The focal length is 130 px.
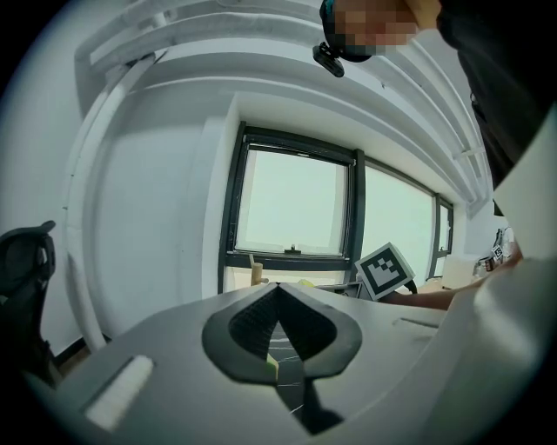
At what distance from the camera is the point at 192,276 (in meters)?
0.458

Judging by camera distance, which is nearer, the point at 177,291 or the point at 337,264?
the point at 177,291

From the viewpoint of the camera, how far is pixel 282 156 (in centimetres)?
90.5

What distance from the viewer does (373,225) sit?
0.988 metres

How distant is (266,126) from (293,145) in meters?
0.241

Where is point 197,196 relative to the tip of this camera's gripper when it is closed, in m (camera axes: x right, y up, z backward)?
(-0.330, 0.141, -0.359)

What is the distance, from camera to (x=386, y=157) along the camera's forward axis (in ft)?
2.922

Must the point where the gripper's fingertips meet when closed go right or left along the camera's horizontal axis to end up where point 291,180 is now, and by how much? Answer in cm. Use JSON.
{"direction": "right", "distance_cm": 8.7}

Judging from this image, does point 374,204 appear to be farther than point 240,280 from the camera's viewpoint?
Yes

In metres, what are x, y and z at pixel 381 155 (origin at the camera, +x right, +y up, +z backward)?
(0.887, 0.547, -0.880)

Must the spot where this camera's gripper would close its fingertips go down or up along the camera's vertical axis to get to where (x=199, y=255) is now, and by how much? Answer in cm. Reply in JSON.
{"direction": "down", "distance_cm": 9.5}

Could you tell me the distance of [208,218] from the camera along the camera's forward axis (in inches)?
20.21

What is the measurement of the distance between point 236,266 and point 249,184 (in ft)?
1.801

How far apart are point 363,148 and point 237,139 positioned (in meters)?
0.961

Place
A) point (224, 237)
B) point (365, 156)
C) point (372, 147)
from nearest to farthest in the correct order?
point (224, 237), point (372, 147), point (365, 156)

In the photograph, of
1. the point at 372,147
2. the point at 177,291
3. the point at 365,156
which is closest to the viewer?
the point at 177,291

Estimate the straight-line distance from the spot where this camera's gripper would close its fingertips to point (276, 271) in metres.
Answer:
0.824

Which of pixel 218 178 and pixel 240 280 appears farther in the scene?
pixel 240 280

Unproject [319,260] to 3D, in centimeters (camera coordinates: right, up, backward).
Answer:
(29.4, -29.1, -86.9)

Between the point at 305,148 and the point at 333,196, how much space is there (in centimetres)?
42.6

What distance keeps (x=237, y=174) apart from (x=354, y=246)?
0.952m

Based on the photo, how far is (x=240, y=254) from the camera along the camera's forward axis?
78.2cm

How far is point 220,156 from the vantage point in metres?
0.543

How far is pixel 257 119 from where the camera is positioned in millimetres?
746

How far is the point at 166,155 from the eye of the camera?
0.461 meters

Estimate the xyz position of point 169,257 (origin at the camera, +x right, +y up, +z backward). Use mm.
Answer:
(-463, -166, -452)

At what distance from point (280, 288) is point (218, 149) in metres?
0.598
